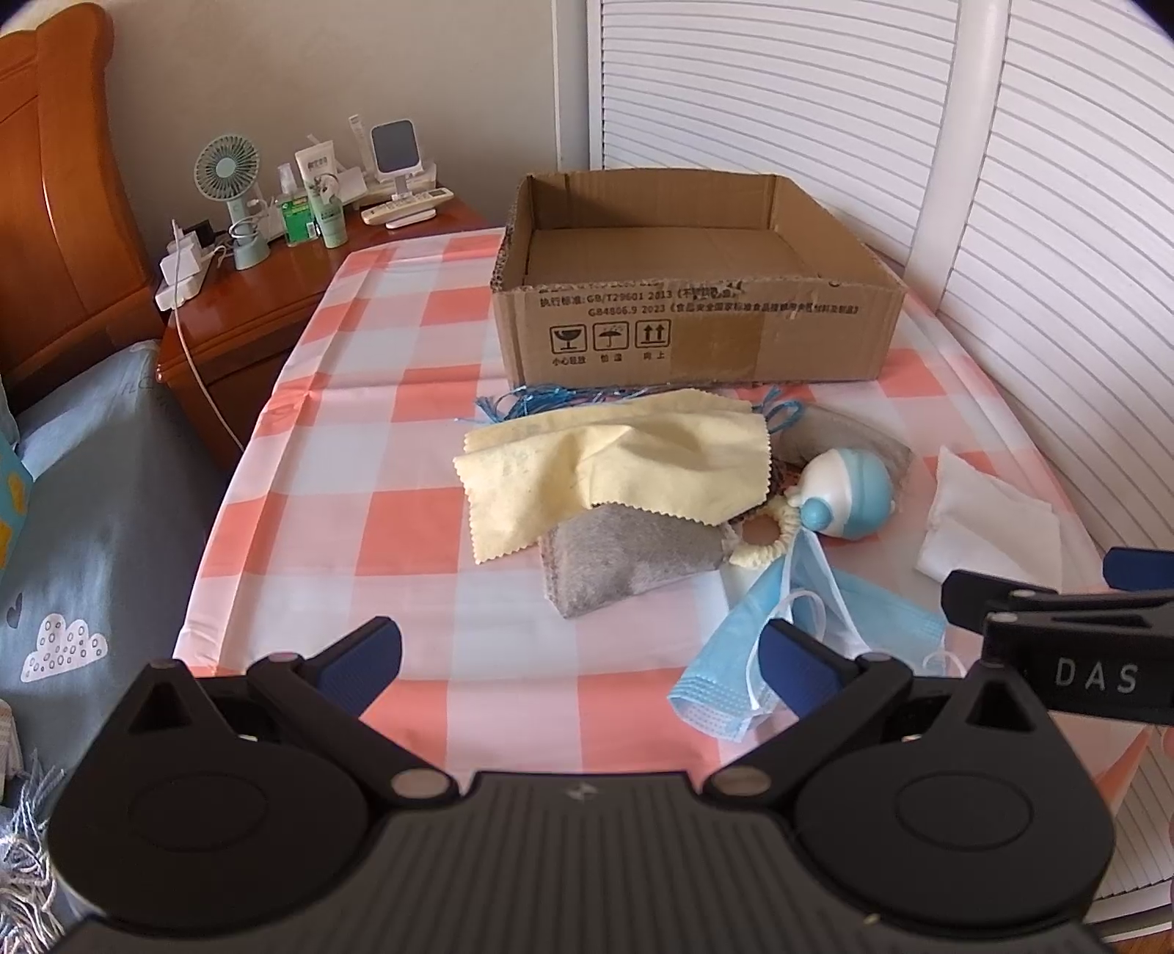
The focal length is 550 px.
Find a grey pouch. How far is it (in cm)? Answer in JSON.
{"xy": [624, 566], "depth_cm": 23.7}
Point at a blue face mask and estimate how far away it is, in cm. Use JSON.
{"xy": [722, 667], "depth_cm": 19.5}
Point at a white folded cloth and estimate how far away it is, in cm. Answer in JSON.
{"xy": [991, 529], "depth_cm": 23.8}
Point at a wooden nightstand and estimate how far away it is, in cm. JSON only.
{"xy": [243, 309], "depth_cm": 57.1}
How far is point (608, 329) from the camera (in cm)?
30.0
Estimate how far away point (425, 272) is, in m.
0.464
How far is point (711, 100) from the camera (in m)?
0.628
